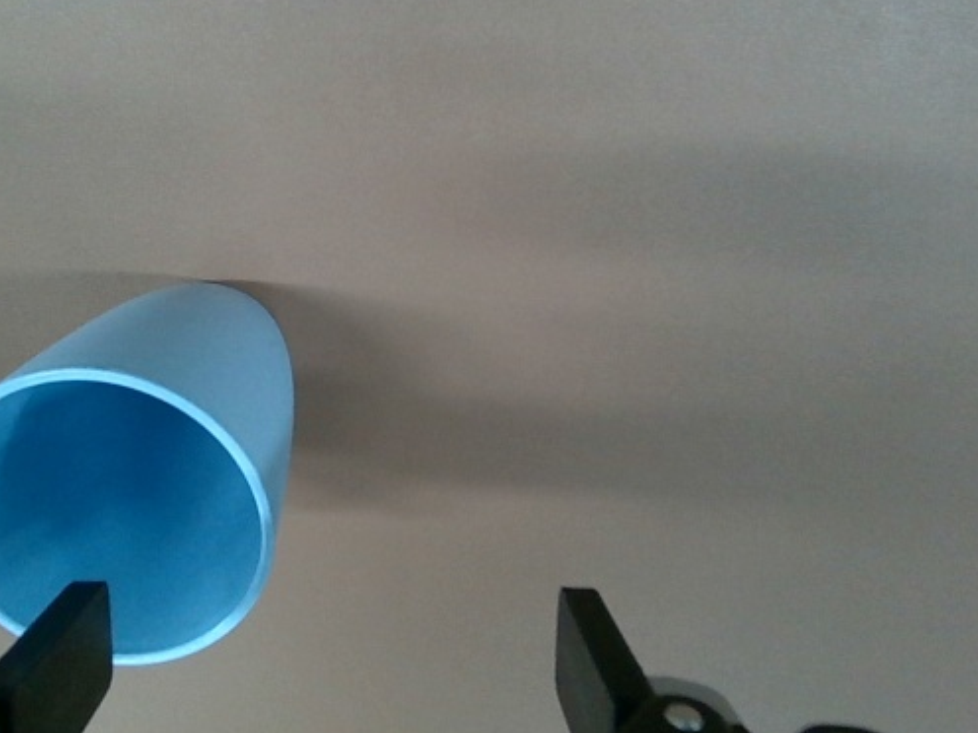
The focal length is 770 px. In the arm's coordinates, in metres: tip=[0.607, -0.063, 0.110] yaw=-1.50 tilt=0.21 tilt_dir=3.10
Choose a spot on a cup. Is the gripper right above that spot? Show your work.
Cup: pixel (131, 481)
Where the gripper would land: (364, 394)
Gap right in the picture ≈ -0.070 m
Gap up in the picture ≈ -0.010 m
Picture right, in the arm's axes = (cos(yaw), sin(yaw)) = (cos(-1.50), sin(-1.50)) = (0.071, -0.997)
Picture up, in the arm's axes = (-sin(yaw), cos(yaw)) = (0.997, 0.071)
Move = gap right × picture right + gap up × picture up = -0.070 × (0.071, -0.997) + (-0.010) × (0.997, 0.071) = (-0.015, 0.069) m
New position = tip + move = (0.607, -0.063) + (-0.015, 0.069) = (0.592, 0.006) m
Length of the move = √((-0.015)² + 0.069²) = 0.071 m
Lined up (within 0.02 m)? 0.071 ≥ 0.02, so no
